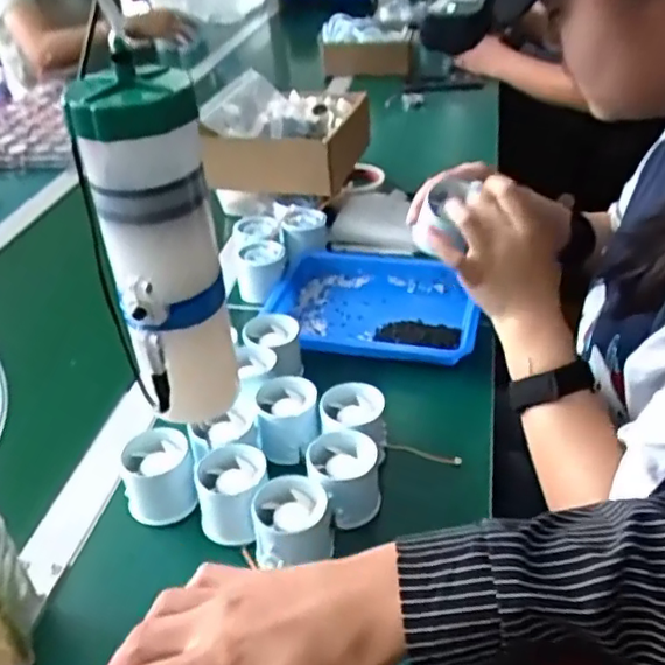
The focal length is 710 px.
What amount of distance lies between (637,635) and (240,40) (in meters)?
2.530

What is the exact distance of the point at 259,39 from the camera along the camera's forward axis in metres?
2.523

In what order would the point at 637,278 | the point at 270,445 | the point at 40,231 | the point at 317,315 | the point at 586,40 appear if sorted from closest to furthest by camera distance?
1. the point at 586,40
2. the point at 637,278
3. the point at 270,445
4. the point at 40,231
5. the point at 317,315

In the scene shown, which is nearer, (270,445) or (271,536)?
(271,536)

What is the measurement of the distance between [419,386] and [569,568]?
0.326m

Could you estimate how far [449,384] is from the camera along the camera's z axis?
0.670 meters

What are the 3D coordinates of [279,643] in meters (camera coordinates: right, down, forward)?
(-0.026, 0.154, 0.351)

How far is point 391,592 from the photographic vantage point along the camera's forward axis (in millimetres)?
360

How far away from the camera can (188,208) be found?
34.9 centimetres

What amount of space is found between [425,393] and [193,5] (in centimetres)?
218.7

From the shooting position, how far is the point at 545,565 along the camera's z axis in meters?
0.362

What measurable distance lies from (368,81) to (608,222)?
104.2 cm

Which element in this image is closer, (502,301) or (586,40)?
(586,40)

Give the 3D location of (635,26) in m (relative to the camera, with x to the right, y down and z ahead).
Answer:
(0.190, -0.192, 0.446)

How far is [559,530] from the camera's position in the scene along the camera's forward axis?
38.5 cm

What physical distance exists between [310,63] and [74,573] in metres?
2.310

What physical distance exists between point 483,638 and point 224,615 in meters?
0.131

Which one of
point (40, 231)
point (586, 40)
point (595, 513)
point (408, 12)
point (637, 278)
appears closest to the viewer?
point (595, 513)

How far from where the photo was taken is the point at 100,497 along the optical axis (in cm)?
53.9

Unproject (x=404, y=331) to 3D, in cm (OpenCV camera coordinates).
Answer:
(7.4, -0.1, 73.6)

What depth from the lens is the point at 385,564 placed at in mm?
375

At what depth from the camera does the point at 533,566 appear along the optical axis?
1.187 ft

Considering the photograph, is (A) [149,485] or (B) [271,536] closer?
(B) [271,536]
